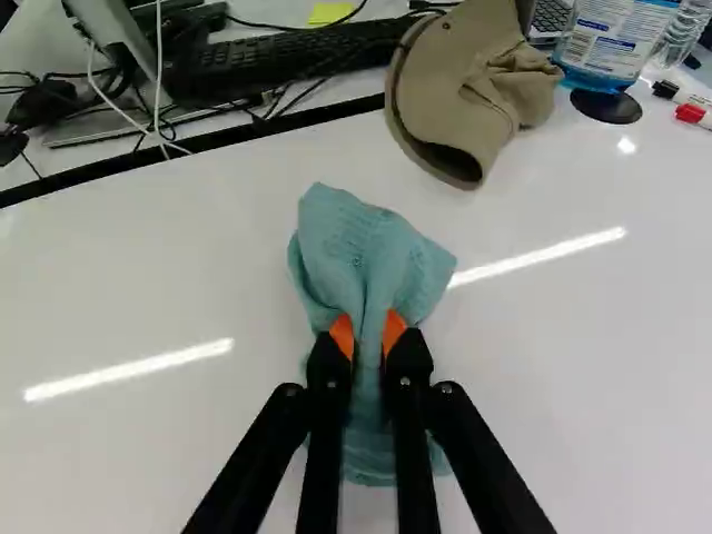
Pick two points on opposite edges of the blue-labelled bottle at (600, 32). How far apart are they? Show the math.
Real size ≈ 10.0 cm
Opposite edges: (570, 20), (650, 53)
Apparent size = √((650 − 570)² + (53 − 20)²) = 87 px
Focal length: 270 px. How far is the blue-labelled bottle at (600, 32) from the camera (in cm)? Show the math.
Distance from the camera = focal length × real size / apparent size = 270 × 10.0 / 87 = 31.0 cm
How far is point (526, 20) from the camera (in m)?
0.359
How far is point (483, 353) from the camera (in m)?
0.202
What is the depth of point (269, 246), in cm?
25.9
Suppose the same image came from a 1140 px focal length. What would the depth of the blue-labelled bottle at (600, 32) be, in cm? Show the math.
Distance from the camera = focal length × real size / apparent size = 1140 × 10.0 / 87 = 131.0 cm
